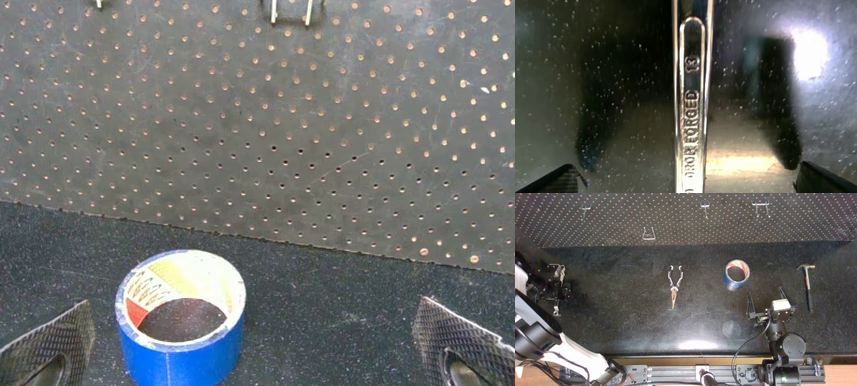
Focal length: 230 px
Looking at the wrist feed, should the fingers be moved up or down to point at the silver wrench seen at (x=690, y=108)? Up, in the camera frame.
If I'm looking through this camera, how far away is the silver wrench seen at (x=690, y=108)? Round it. The silver wrench seen at (x=690, y=108) sits about 3 in away.
